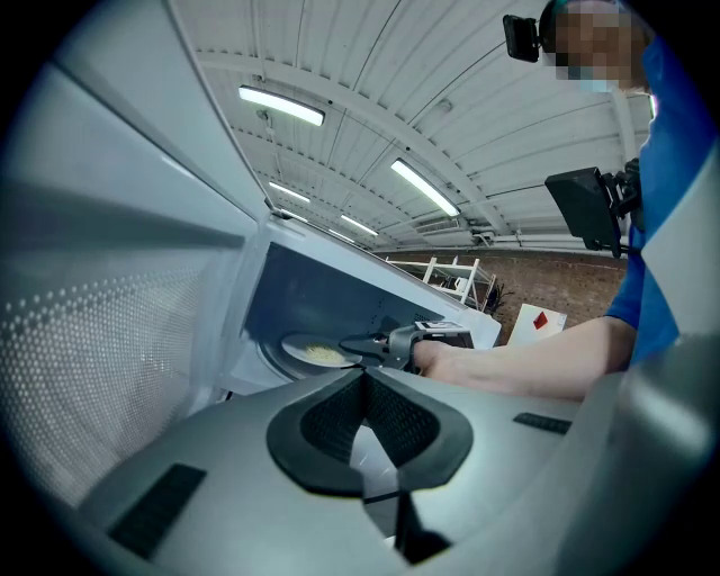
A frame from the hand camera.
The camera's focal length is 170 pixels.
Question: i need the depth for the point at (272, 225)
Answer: ~0.162 m

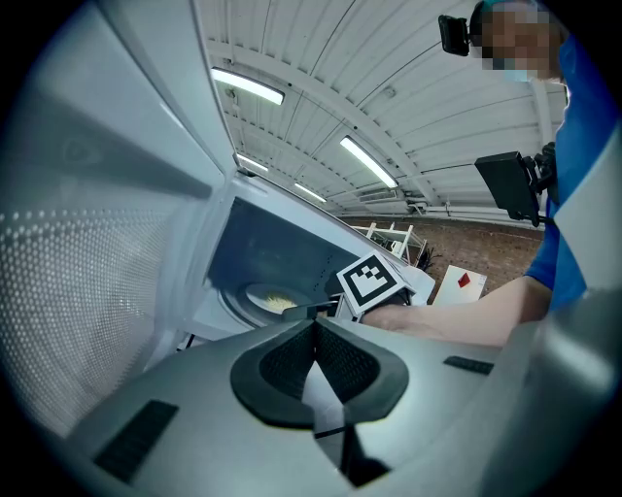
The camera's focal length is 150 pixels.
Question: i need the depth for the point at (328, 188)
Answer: ~4.450 m

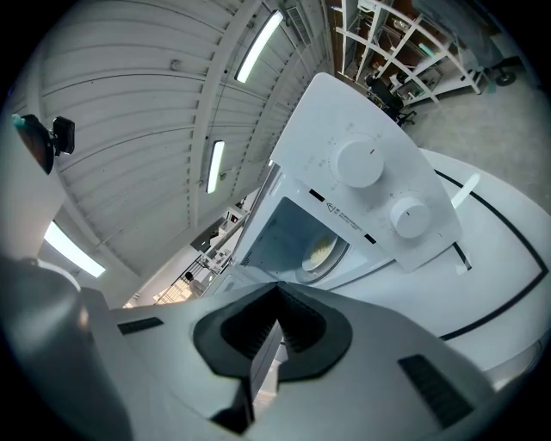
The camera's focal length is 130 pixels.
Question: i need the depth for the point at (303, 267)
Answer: ~0.354 m

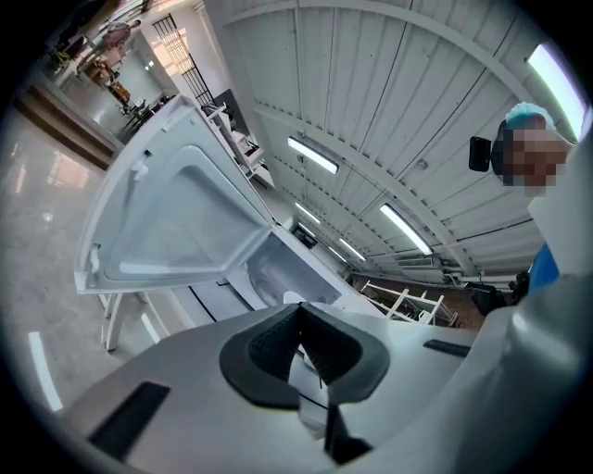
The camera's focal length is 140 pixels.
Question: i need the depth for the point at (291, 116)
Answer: ~2.246 m

